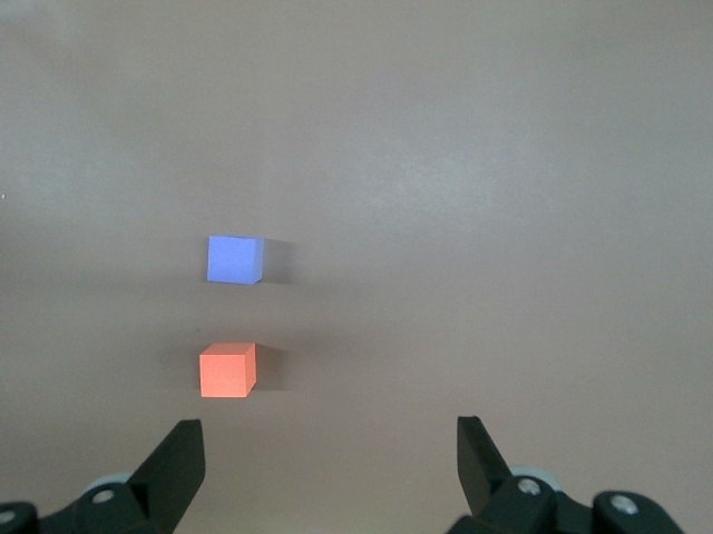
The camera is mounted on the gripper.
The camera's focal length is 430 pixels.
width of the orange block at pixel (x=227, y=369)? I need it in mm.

79

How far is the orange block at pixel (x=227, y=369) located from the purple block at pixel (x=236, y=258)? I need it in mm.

154

